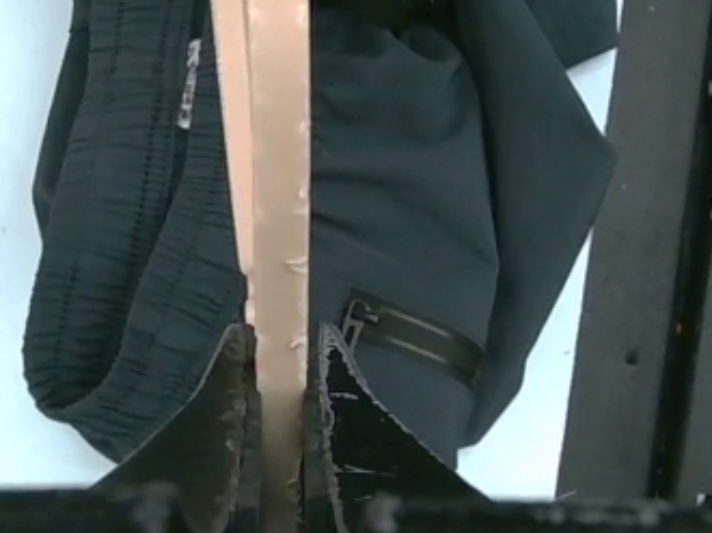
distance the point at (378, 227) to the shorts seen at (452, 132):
41 mm.
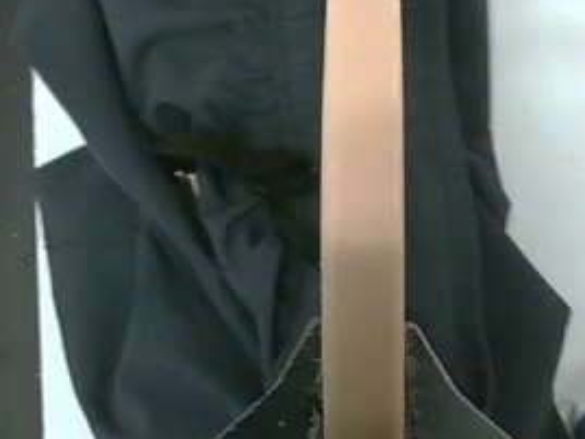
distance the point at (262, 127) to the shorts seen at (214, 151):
25 mm.
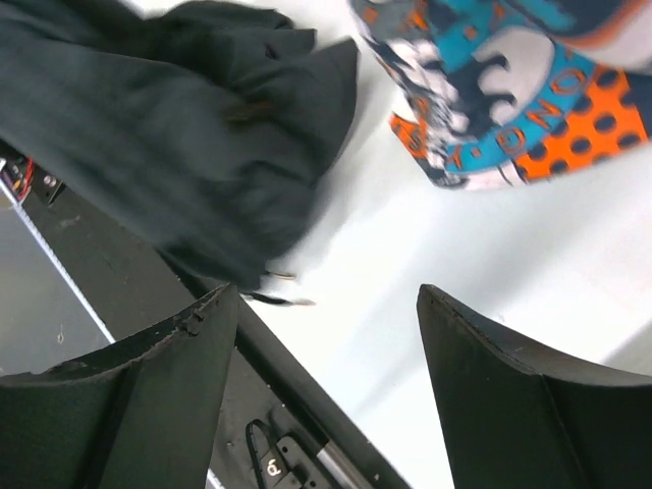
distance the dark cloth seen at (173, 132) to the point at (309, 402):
272 mm.
